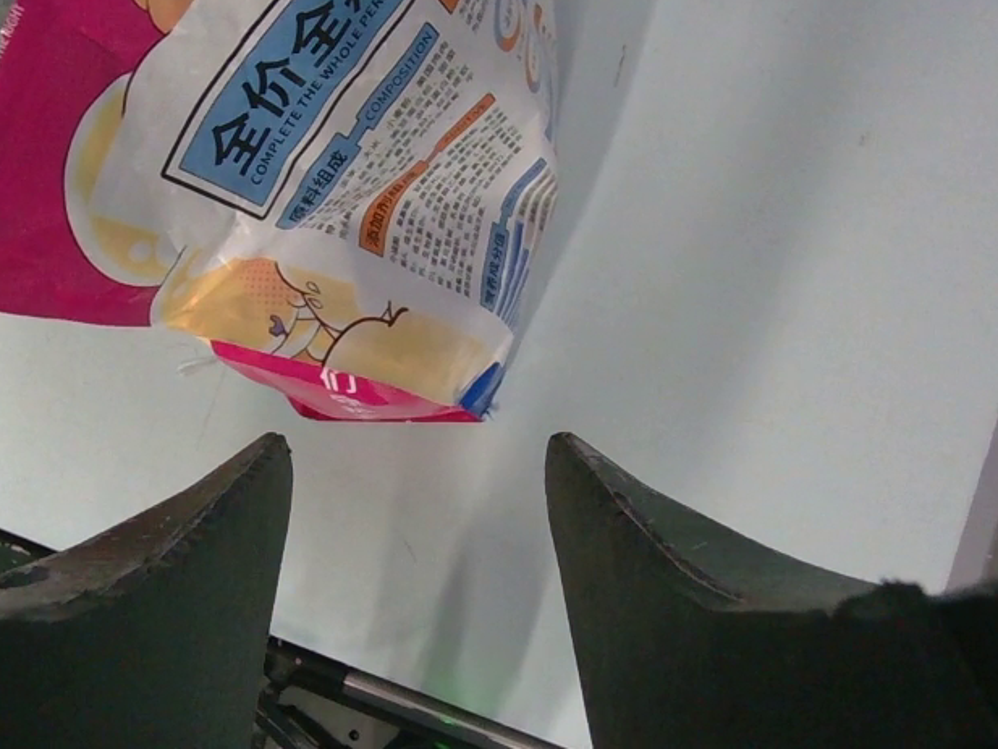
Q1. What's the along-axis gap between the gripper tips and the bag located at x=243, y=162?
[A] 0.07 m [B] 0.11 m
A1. [A]

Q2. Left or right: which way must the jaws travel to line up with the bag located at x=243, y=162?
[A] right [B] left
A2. [B]

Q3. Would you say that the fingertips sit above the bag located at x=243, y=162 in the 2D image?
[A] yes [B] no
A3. [B]

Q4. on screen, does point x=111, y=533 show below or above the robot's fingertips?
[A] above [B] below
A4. [B]

